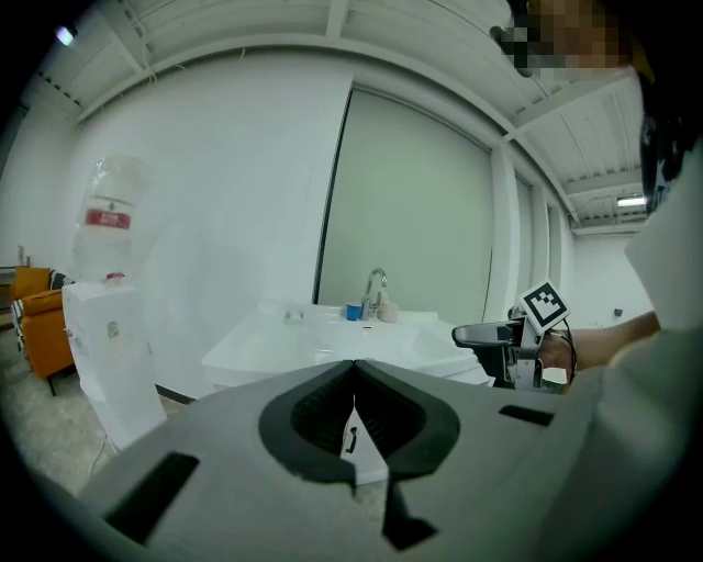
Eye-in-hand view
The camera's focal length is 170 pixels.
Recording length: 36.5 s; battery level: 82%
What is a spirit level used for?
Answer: It is used to check whether a surface is perfectly horizontal or vertical.
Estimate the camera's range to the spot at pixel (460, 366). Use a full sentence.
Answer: The spot at pixel (460, 366) appears at a camera distance of 16 in.
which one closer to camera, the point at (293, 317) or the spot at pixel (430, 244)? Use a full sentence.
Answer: Comparing how far the point at (293, 317) and the spot at pixel (430, 244) are from the camera, the nearer is the point at (293, 317).
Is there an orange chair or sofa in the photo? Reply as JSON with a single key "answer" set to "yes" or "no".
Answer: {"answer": "yes"}
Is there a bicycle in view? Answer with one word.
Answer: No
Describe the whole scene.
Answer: This is a wide-angle view of a bright room with white walls, with a gripper's dark jaws in the foreground. A white sink with a metal tap stands in the middle beneath a large pale panel, with a water dispenser and orange seating to the left. On the right, a person's arm is near a second device with a square black-and-white marker on it.
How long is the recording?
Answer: 36.5 s
